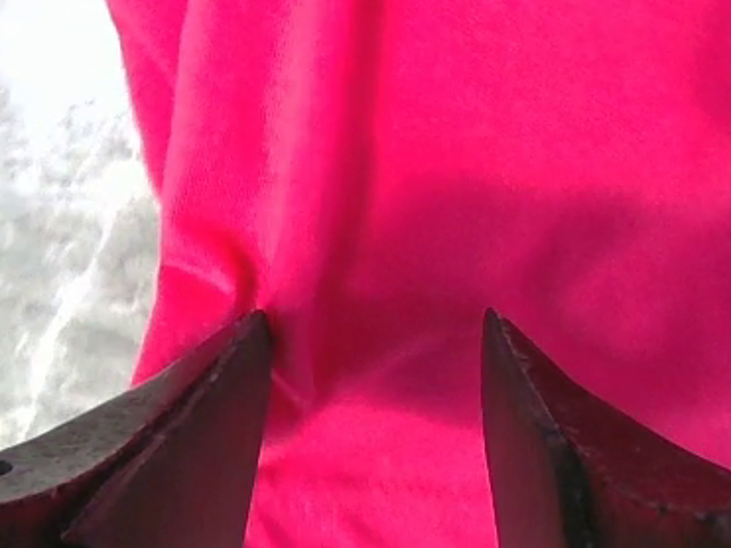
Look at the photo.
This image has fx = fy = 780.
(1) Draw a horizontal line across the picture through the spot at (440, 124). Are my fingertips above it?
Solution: No
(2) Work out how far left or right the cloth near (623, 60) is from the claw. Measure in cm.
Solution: Right 4.1 centimetres
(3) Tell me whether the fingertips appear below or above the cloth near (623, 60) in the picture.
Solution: Below
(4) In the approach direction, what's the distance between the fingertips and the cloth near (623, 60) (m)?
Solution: 0.022 metres
